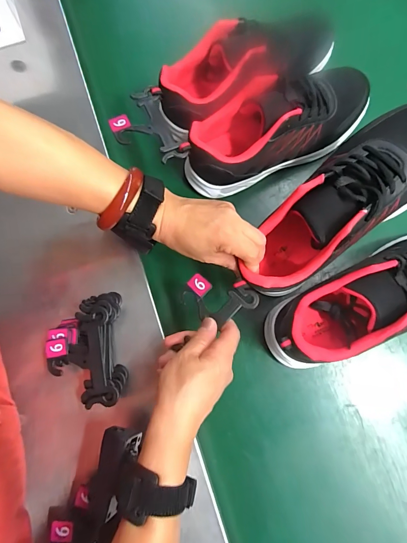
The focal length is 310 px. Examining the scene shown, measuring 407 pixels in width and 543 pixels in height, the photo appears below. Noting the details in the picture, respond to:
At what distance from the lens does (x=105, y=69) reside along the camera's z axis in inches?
22.71

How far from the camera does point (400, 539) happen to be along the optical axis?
337 mm

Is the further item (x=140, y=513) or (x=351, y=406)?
(x=351, y=406)

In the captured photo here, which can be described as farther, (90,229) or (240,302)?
(90,229)

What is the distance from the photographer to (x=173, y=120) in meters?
0.408

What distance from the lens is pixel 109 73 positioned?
22.76 inches

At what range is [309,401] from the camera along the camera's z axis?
0.372 meters

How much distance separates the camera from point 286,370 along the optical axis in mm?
378

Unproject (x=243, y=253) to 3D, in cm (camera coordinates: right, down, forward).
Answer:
(3.9, -1.8, 30.6)

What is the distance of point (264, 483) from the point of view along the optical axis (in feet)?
1.173

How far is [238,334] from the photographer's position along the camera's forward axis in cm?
32.0

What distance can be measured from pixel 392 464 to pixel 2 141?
1.653 feet

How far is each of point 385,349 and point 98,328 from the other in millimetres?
343

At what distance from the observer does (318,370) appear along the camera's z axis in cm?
37.6

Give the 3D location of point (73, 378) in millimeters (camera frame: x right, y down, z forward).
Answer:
(-160, 132, 383)

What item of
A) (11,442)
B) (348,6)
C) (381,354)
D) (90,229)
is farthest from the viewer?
(348,6)

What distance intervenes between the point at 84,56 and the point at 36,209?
33.9 centimetres

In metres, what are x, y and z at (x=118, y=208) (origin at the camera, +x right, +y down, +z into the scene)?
(-0.081, -0.060, 0.297)

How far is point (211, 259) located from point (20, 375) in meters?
0.265

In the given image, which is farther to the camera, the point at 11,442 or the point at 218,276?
the point at 218,276

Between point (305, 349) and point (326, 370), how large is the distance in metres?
0.099

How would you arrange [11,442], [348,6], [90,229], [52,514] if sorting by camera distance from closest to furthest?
[11,442]
[52,514]
[90,229]
[348,6]

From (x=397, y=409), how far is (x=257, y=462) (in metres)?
0.176
